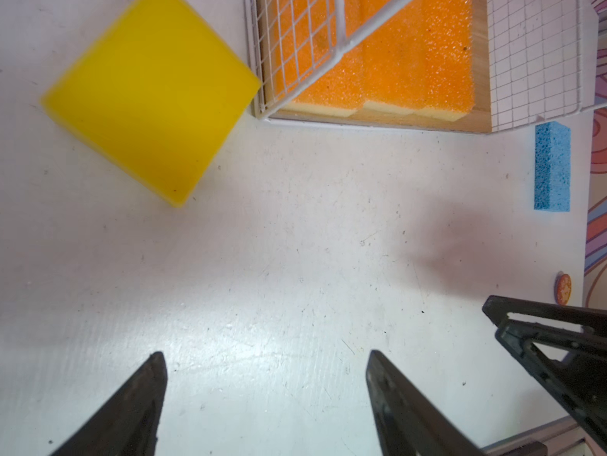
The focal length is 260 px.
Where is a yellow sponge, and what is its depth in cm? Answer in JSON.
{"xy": [149, 96], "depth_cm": 13.1}
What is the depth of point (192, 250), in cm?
16.2
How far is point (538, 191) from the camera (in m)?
0.377
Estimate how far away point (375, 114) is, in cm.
21.5
